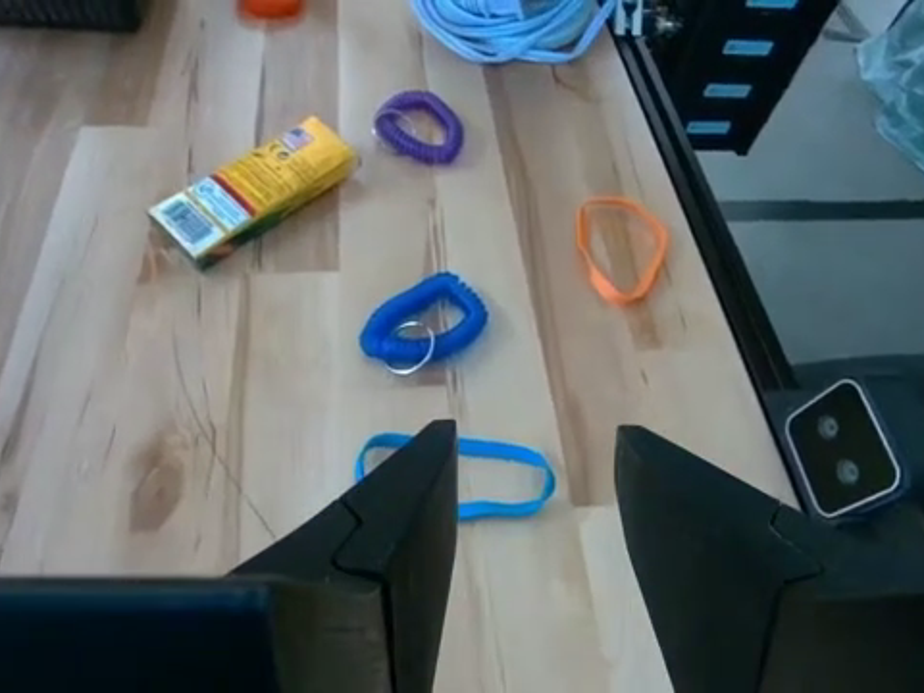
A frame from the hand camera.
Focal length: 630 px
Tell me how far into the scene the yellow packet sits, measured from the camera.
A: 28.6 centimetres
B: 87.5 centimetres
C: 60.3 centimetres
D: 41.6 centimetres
A
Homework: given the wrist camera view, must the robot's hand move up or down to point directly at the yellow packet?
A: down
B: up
B
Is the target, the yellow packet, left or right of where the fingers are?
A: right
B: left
B
